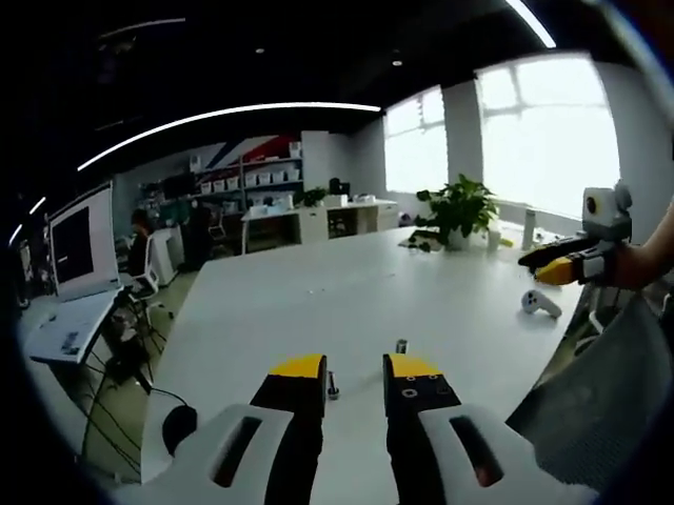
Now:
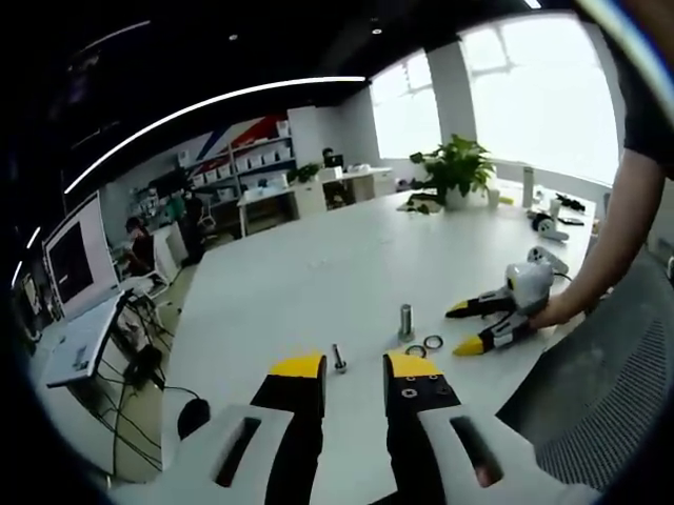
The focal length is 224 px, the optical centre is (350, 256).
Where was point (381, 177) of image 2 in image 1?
[386, 209]
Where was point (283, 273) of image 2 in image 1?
[282, 295]
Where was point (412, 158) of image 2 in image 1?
[418, 195]
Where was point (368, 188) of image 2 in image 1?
[371, 220]
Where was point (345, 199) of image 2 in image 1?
[348, 228]
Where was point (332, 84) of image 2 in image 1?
[347, 111]
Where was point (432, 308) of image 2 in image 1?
[425, 345]
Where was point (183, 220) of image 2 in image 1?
[186, 225]
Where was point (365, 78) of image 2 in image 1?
[381, 108]
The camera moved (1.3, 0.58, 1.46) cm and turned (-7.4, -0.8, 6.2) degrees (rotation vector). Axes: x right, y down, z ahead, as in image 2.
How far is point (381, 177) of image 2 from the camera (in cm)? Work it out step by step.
Match in image 1: (386, 209)
Lens distortion: small
Corrected for the turn = (386, 209) rotated by (7.4, 0.8, -6.2) degrees = (384, 174)
Shift in x = 384 - 381 = 3 px, too small to triangulate
Depth ~ 327.1 cm
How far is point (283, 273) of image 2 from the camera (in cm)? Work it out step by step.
Match in image 1: (282, 295)
Lens distortion: small
Corrected for the turn = (282, 295) rotated by (7.4, 0.8, -6.2) degrees = (289, 272)
Shift in x = 289 - 283 = 6 px, too small to triangulate
Depth ~ 65.5 cm
